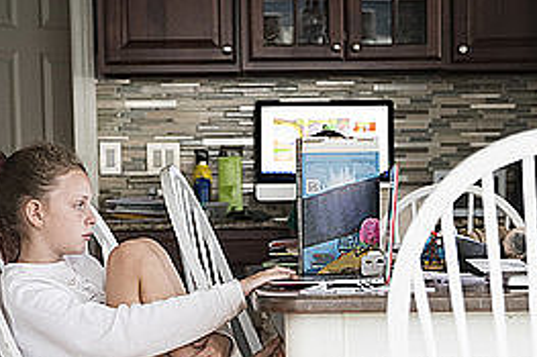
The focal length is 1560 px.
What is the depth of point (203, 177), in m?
5.699
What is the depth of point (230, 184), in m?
5.680
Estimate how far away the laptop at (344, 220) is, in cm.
281.6
